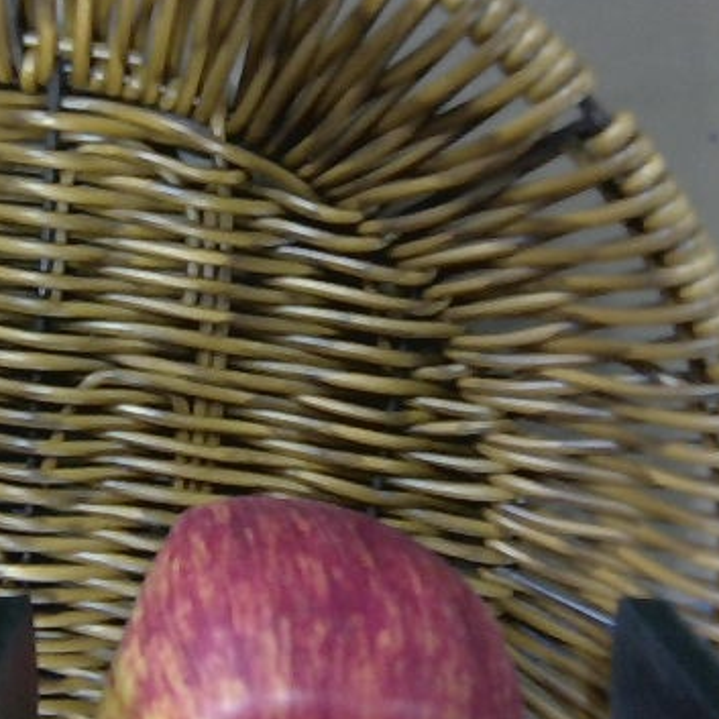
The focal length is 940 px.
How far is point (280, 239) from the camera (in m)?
0.168
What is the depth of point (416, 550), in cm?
14.1
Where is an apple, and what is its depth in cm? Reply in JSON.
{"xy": [308, 658], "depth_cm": 12.3}
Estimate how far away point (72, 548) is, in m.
0.181
